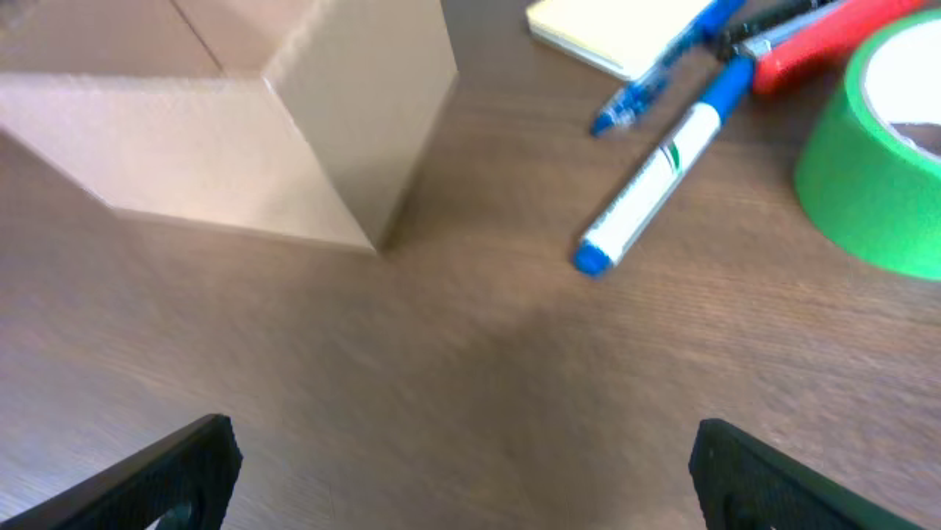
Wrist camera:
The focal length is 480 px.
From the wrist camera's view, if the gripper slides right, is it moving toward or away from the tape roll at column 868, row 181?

toward

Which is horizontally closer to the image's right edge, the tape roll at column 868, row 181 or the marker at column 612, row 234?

the tape roll

